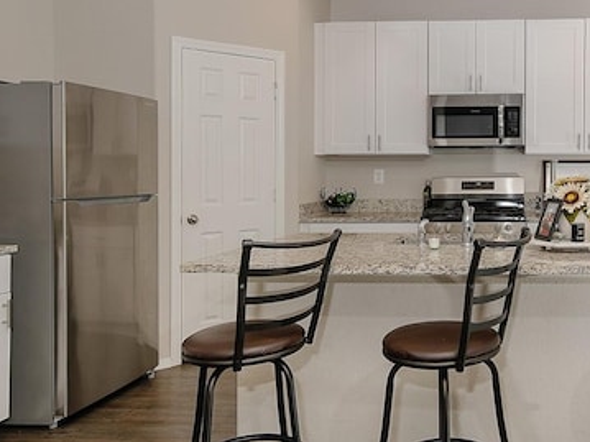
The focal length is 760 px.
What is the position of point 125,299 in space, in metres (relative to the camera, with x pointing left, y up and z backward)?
(0.89, -0.41, -4.02)

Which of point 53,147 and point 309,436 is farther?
point 53,147

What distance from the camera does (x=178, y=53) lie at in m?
4.56

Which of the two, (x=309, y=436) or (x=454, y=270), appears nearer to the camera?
(x=454, y=270)

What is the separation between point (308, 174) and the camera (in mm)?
5502

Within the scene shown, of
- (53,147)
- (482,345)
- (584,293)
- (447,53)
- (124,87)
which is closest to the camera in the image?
(482,345)

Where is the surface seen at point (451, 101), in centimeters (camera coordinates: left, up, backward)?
(-113, 87, -544)

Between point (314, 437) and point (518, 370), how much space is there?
2.61ft

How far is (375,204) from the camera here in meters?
6.00

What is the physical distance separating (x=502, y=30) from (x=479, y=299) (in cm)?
377

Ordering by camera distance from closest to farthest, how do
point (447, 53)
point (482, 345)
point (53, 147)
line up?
point (482, 345) < point (53, 147) < point (447, 53)

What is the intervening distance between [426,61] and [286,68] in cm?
109

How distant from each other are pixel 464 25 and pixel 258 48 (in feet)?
5.16

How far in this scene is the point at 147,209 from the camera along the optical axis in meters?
4.27

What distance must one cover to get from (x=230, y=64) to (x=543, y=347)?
9.35 feet

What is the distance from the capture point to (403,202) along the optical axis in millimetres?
5974

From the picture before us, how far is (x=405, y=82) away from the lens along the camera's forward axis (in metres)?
5.52

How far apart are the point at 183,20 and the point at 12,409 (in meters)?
2.41

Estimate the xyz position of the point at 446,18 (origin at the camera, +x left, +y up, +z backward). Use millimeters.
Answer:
(-1193, 1594, -5881)

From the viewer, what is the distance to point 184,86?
4607mm

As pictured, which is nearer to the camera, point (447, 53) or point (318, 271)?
point (318, 271)

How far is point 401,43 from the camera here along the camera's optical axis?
18.0 feet

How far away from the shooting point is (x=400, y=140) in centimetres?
557
